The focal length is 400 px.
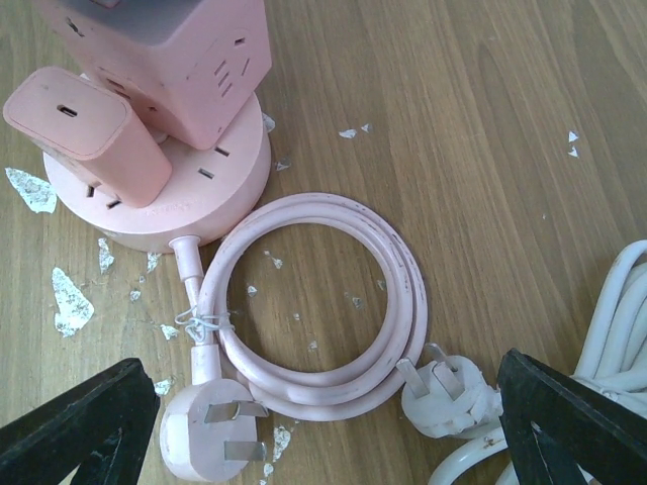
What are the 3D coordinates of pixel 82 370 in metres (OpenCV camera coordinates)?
(-0.110, 0.057, 0.178)

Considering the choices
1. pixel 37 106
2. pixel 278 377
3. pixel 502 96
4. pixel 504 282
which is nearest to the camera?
pixel 37 106

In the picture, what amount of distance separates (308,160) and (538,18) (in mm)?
172

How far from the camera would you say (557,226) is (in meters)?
0.202

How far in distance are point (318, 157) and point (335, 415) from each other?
0.418ft

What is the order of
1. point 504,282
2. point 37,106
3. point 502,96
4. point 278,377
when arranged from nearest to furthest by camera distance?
1. point 37,106
2. point 278,377
3. point 504,282
4. point 502,96

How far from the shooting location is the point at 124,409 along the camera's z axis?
82mm

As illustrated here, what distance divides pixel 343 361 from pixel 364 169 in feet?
0.322

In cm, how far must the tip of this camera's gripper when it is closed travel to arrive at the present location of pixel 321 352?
8.8

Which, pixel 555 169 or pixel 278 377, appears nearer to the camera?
pixel 278 377

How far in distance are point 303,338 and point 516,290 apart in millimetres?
106

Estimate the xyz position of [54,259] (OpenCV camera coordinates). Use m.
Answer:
(-0.133, 0.007, 0.192)

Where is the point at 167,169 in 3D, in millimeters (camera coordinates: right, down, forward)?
(-68, -32, 169)

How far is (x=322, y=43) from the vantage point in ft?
0.765

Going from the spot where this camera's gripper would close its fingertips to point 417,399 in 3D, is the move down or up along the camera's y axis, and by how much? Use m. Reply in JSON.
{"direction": "down", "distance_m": 0.031}

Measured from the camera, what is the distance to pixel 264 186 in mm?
199

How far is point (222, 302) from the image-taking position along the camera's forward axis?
17.3 cm

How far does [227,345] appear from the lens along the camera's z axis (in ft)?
0.546

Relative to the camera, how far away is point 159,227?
0.550ft

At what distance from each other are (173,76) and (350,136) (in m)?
0.105

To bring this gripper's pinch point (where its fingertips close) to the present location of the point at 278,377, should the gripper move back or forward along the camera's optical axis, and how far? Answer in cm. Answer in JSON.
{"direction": "forward", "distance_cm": 7.4}

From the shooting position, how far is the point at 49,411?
66mm

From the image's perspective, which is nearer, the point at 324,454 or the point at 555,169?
the point at 324,454

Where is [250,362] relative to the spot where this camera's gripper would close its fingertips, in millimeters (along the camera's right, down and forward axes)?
(-32, 17, 70)

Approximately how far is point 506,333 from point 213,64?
0.565 feet

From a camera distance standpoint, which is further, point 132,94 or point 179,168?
point 179,168

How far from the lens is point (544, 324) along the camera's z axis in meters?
0.187
